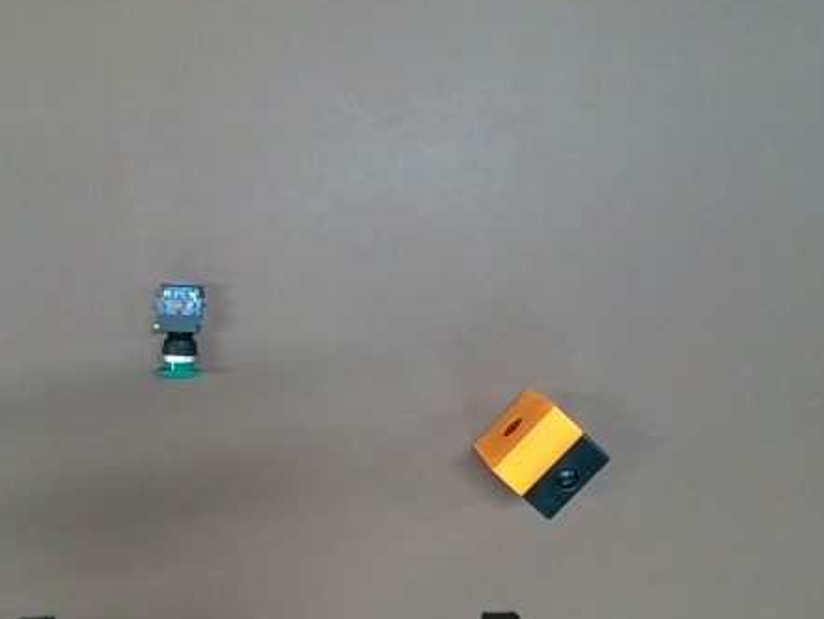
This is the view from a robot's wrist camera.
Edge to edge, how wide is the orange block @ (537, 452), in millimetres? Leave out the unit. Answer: 91
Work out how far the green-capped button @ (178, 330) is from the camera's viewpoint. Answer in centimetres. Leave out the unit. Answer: 60.7
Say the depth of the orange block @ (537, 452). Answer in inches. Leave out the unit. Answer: 22.5
